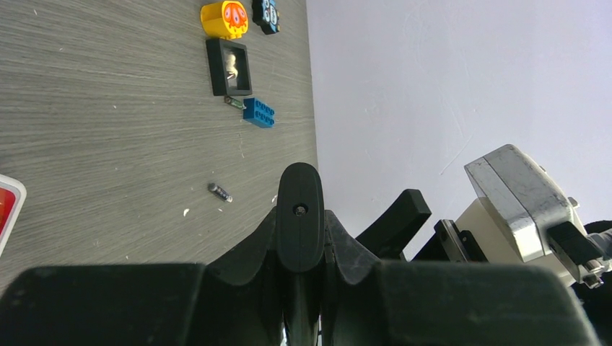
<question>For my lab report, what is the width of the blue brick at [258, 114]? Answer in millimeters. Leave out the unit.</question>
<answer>41</answer>
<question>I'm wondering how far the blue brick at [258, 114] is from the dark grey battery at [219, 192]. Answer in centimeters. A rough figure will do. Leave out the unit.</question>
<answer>14</answer>
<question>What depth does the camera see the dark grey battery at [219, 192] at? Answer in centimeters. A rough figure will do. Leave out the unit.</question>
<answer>39</answer>
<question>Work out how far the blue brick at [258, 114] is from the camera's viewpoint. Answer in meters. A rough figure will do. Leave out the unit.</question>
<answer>0.47</answer>
